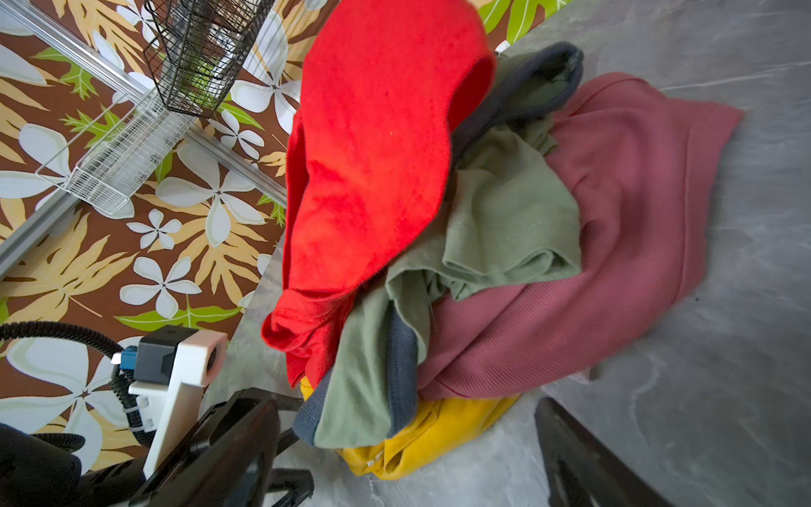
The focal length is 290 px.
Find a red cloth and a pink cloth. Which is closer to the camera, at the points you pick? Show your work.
Red cloth: pixel (401, 62), depth ~ 11.8 cm
Pink cloth: pixel (635, 159), depth ~ 15.6 cm
Comparison: 11.8 < 15.6
Closer: red cloth
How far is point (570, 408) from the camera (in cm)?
16.8
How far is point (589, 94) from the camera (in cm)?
18.7
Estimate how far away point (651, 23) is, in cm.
26.4
